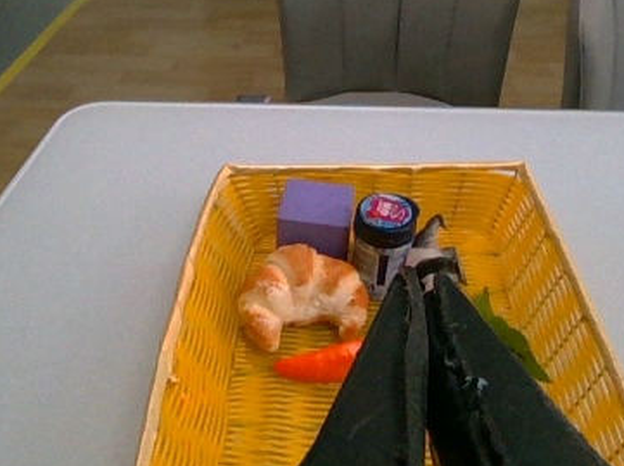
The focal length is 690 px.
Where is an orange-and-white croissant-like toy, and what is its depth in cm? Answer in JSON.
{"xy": [299, 287], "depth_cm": 51.3}
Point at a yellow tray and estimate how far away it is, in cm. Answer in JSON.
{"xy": [230, 427], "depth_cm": 45.4}
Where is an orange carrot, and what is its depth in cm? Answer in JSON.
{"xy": [327, 365], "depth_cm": 48.0}
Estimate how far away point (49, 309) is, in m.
0.564
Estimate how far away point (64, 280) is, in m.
0.594
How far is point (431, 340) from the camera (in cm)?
8.3
